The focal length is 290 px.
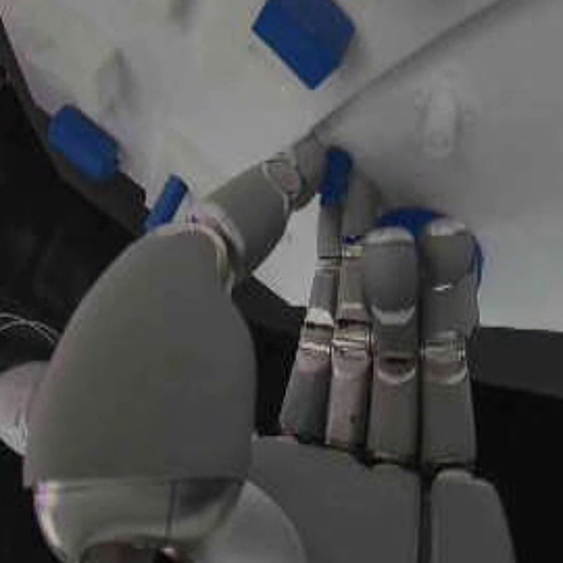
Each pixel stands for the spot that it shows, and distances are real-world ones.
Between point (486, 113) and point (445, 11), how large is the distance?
1.23 inches

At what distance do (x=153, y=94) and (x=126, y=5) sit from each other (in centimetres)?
5.2

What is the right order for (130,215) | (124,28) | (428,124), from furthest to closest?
(130,215) → (124,28) → (428,124)

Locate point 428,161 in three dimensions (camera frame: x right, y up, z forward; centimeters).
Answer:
(5.3, 3.4, 9.1)

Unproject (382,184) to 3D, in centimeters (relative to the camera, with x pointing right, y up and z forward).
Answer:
(4.3, 3.3, 11.3)

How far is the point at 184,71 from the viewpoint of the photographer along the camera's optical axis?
0.112 m

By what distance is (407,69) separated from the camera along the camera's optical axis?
0.226ft

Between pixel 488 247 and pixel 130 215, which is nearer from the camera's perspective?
pixel 488 247

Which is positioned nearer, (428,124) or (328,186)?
(428,124)

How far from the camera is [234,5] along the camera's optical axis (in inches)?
2.79

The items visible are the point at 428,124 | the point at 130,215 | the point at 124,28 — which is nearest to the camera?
the point at 428,124

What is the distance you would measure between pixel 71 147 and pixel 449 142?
0.259 metres

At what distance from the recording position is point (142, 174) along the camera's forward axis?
0.798ft

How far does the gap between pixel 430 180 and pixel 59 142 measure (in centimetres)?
26.5

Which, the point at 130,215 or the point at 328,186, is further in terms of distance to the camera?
the point at 130,215

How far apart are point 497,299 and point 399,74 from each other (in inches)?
4.69

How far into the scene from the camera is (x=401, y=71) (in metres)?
0.071

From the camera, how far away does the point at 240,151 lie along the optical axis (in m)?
0.142

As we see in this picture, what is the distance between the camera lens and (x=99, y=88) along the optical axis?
0.400 ft

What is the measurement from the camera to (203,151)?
0.160 meters

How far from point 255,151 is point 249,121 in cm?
1.7

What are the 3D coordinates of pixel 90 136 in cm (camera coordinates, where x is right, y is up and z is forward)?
(-16.0, 9.8, 19.3)

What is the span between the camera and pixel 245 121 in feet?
0.394
